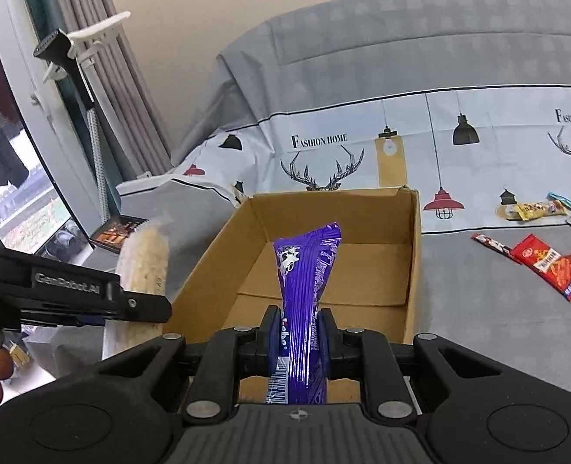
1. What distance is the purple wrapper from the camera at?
The depth is 14.2 cm.
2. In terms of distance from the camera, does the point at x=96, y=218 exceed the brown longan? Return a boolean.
I can't answer that: there isn't a brown longan in the photo.
